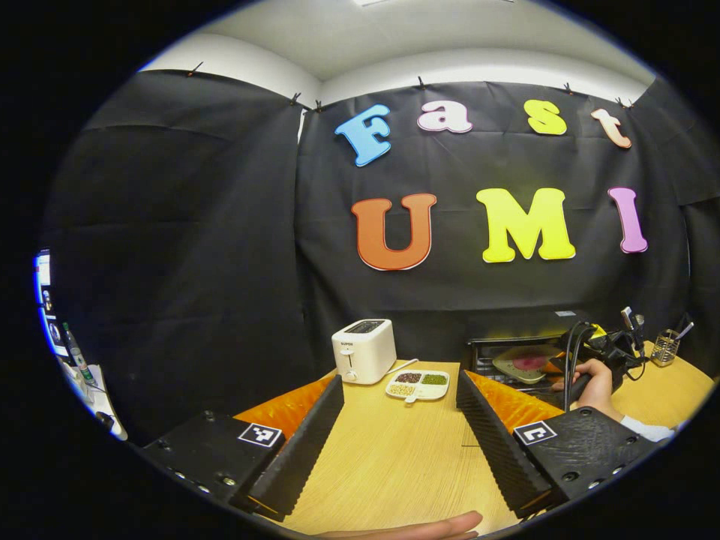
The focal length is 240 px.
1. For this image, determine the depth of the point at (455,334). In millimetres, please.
699 millimetres
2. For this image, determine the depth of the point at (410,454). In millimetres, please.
281 millimetres
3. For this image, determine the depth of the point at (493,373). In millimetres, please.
432 millimetres
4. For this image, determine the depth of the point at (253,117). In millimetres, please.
678 millimetres
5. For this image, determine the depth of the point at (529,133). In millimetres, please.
605 millimetres
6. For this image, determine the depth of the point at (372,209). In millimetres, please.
835 millimetres
